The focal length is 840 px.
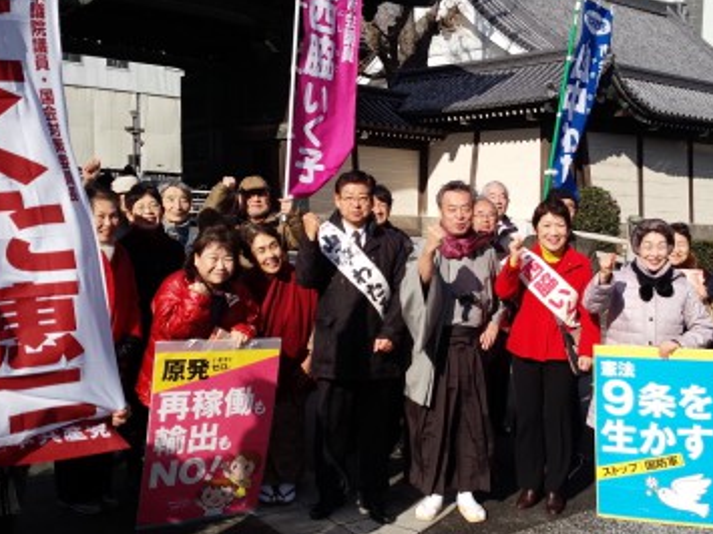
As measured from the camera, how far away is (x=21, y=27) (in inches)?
124

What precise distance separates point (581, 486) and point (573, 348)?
3.96ft

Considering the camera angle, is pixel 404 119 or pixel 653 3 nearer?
pixel 404 119

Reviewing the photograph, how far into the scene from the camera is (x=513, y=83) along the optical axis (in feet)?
60.5

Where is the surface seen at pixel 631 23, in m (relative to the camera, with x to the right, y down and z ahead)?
(8.91, -7.92, 26.61)

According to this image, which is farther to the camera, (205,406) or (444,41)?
(444,41)

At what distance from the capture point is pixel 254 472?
4.92 m

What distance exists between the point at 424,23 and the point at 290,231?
1964 cm

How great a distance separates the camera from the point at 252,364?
474 centimetres

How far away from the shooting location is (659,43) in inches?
1035

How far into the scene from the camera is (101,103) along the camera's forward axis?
1411 inches

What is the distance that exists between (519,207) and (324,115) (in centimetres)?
1272

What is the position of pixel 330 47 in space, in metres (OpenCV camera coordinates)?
(-0.18, -1.61, 6.24)

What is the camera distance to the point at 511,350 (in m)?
5.42

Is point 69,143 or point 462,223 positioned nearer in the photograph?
point 69,143

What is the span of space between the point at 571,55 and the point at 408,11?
16.0 metres

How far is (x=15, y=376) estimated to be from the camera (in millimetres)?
3057

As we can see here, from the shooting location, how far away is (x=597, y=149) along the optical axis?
18.0 m

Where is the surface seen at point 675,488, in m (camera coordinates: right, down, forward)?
(1.96, 1.37, 4.94)

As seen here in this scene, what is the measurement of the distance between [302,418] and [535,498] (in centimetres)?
163

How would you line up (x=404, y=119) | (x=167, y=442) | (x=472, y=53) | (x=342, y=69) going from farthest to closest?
1. (x=472, y=53)
2. (x=404, y=119)
3. (x=342, y=69)
4. (x=167, y=442)

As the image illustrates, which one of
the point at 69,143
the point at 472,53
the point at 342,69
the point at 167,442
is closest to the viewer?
the point at 69,143

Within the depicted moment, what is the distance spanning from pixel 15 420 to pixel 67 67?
34.6m
